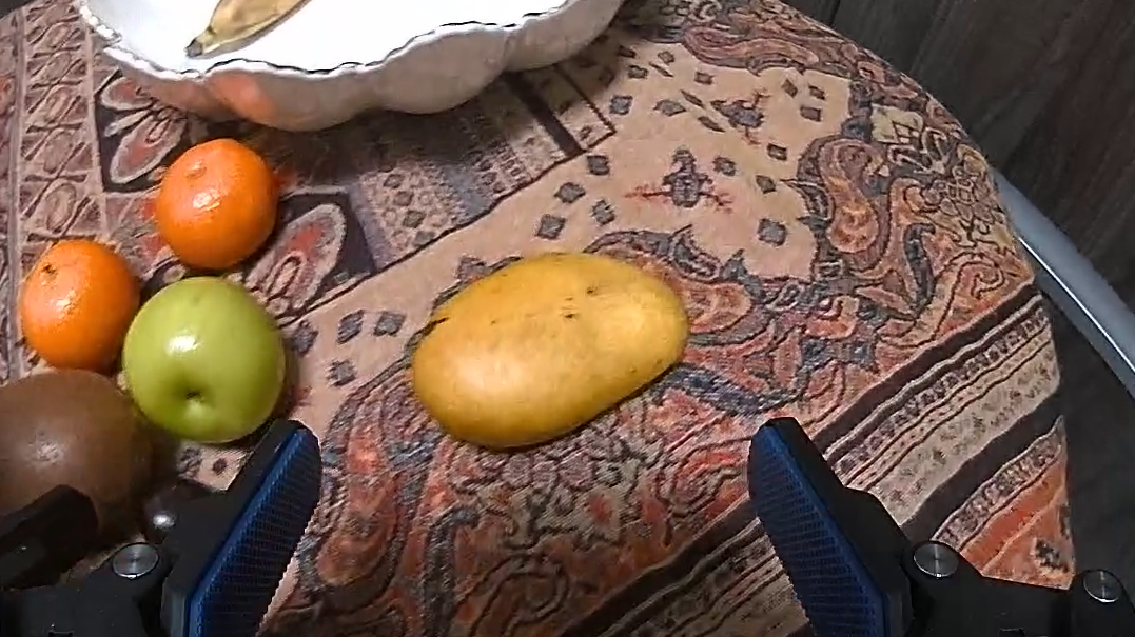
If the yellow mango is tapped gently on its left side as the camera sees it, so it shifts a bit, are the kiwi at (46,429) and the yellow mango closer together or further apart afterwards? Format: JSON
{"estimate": "further apart"}
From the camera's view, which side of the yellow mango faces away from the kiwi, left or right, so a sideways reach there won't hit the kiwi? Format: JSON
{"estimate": "right"}
